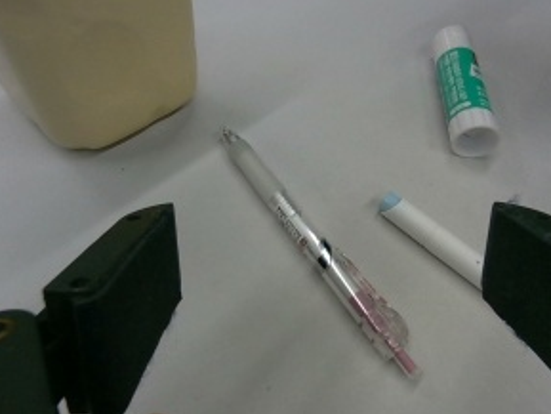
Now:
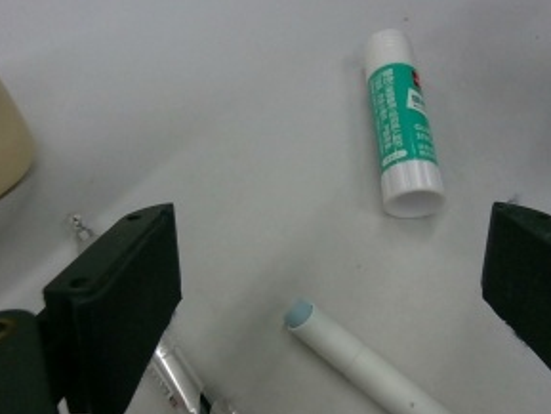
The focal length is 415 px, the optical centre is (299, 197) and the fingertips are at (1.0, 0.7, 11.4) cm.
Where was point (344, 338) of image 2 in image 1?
[423, 219]
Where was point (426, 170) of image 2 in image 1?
[485, 114]
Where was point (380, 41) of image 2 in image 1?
[447, 33]
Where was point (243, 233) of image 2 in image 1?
[344, 154]
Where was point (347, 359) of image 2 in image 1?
[426, 233]
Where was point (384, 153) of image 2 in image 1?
[452, 106]
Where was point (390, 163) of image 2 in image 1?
[458, 111]
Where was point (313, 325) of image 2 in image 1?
[400, 209]
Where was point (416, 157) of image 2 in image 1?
[478, 106]
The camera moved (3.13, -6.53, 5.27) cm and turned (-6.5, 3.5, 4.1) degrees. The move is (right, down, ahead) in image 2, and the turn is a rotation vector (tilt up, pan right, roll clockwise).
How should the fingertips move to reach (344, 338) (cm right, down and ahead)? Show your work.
In image 1: (423, 219)
Lens distortion: small
Corrected for the turn = (423, 219) rotated by (6.5, -3.5, -4.1) degrees = (396, 164)
Parallax in y = 164 − 338 = -174 px
Pixels from centre = 164 − 197 = -33 px
Depth = (focal length × move down − pixels from centre × move ahead) ÷ parallax = (415 × (-6.53) − (-33) × 5.27) ÷ (-174) = (-2709.95 − (-173.91)) ÷ (-174) = -2536.04 ÷ (-174) = 14.6 cm
Right of the camera = (x − centre x) × depth ÷ focal length = (344 − 299) × 14.6 ÷ 415 = 1.6 cm
Down from the camera = (y − centre y) × depth ÷ focal length = (338 − 197) × 14.6 ÷ 415 = 5.0 cm
Offset = (right, down, depth) − fingertips = (1.6, 5.0, 14.6) − (1.0, 0.7, 11.4) = (0.6, 4.3, 3.2) cm
Would closing now pinch that exact spot? no
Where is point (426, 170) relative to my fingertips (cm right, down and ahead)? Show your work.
In image 1: (485, 114)
Lens distortion: small
Corrected for the turn = (485, 114) rotated by (6.5, -3.5, -4.1) degrees = (453, 54)
Parallax in y = 54 − 170 = -116 px
Pixels from centre = 54 − 197 = -143 px
Depth = (focal length × move down − pixels from centre × move ahead) ÷ parallax = (415 × (-6.53) − (-143) × 5.27) ÷ (-116) = (-2709.95 − (-753.61)) ÷ (-116) = -1956.34 ÷ (-116) = 16.9 cm
Right of the camera = (x − centre x) × depth ÷ focal length = (426 − 299) × 16.9 ÷ 415 = 5.2 cm
Down from the camera = (y − centre y) × depth ÷ focal length = (170 − 197) × 16.9 ÷ 415 = -1.1 cm
Offset = (right, down, depth) − fingertips = (5.2, -1.1, 16.9) − (1.0, 0.7, 11.4) = (4.2, -1.8, 5.5) cm
Would closing now pinch that exact spot? no
